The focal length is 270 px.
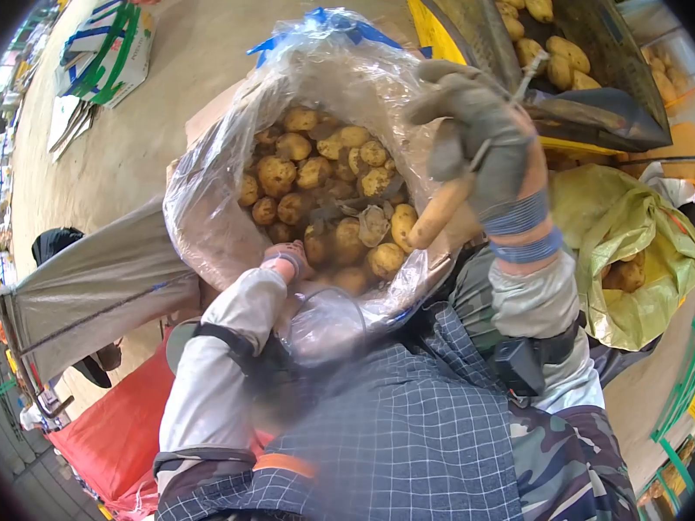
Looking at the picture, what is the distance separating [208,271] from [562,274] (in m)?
0.481

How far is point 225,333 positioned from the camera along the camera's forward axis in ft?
0.967

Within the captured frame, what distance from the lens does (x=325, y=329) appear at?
0.397m

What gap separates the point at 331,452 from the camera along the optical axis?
0.182 meters

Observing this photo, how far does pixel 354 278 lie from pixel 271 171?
0.308m

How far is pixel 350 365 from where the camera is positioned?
39.0 cm

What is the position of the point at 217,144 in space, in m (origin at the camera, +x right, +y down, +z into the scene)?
(-0.225, -0.199, 0.390)

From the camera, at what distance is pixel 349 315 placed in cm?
41.1

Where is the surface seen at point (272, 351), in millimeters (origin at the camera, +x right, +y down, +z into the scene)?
(-128, 153, 421)

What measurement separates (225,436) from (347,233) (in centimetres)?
46.0

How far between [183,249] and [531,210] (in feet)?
1.597

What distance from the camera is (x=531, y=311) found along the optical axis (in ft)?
0.592

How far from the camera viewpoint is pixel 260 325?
1.105ft

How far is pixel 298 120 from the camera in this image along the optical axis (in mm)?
557

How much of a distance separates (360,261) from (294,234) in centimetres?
17.0

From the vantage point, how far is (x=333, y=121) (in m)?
0.601

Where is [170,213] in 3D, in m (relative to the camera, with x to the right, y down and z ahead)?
(-0.320, -0.087, 0.402)
